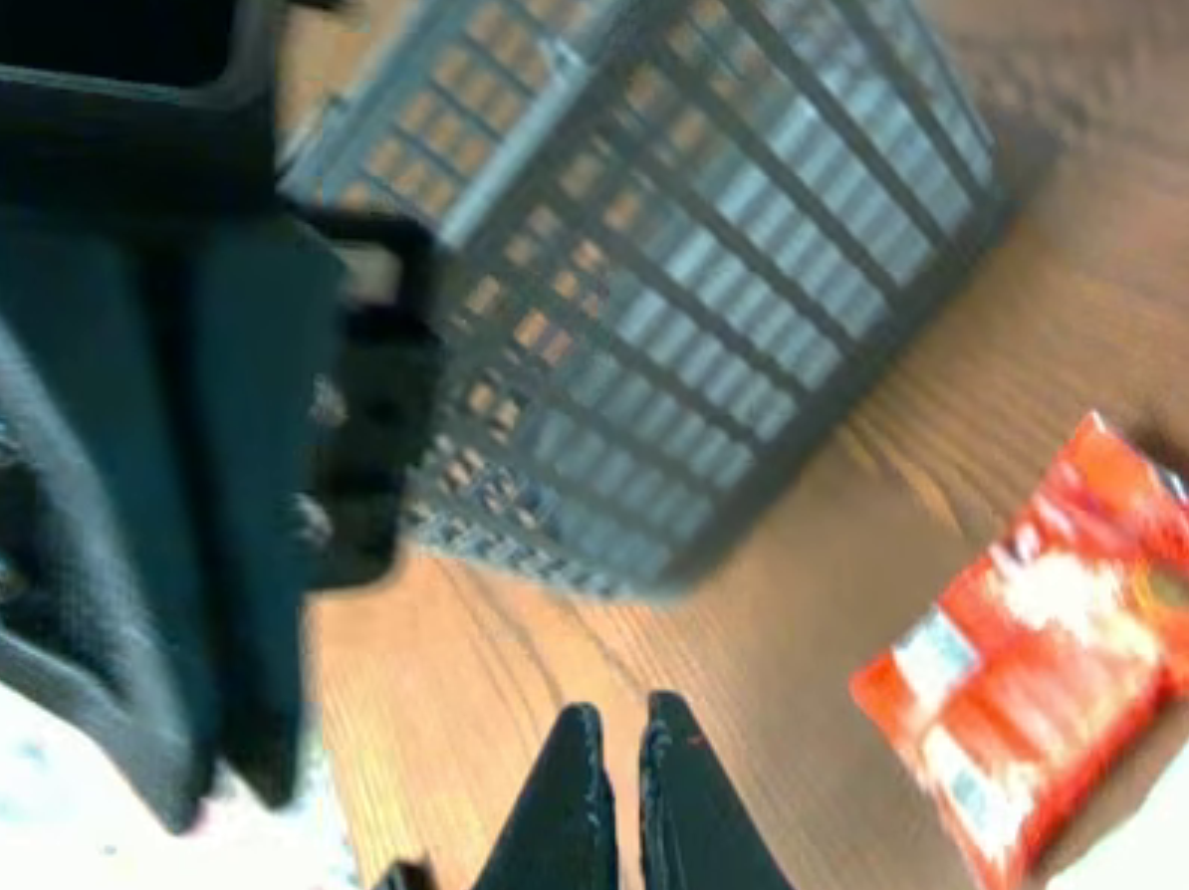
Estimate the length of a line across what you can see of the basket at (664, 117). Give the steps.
True size ≈ 35.2 cm
Opposite edges: (408, 24), (852, 401)
Apparent size = √((852 − 408)² + (401 − 24)²) = 582 px
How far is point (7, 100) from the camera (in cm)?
13.1
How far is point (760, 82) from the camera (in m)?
0.409
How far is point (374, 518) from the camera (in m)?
0.176
